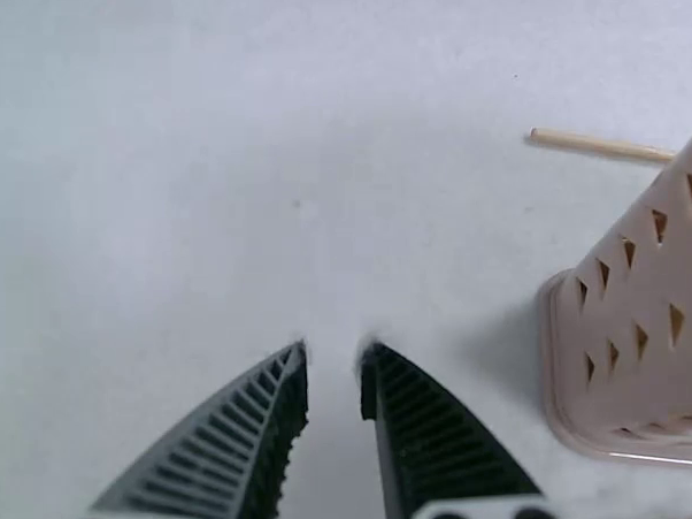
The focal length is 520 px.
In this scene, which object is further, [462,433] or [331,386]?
[331,386]

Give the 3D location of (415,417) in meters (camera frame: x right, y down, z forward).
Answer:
(0.015, 0.034, 0.115)

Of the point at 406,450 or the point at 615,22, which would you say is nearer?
the point at 406,450

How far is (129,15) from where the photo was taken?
0.812 feet

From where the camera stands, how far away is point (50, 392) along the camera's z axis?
19.0 centimetres

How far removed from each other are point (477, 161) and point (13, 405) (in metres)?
0.209

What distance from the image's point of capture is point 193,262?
211mm

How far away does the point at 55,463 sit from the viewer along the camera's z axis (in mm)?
183

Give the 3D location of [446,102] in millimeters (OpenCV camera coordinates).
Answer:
(46, -72, 243)

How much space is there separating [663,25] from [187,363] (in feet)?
0.905

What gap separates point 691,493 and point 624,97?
169 mm

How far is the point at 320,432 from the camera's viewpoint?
195mm

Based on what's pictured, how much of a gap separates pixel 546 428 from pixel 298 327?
10.0 centimetres

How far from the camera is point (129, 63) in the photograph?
238 mm

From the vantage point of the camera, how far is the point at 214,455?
102 mm

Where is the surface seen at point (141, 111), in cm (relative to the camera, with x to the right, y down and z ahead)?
(-9.2, -6.7, 23.1)

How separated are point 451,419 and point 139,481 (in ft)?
0.207

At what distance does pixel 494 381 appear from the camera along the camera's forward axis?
0.205 m

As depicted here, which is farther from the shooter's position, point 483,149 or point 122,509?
point 483,149

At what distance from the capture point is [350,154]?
23.2 cm

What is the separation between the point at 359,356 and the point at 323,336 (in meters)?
0.016
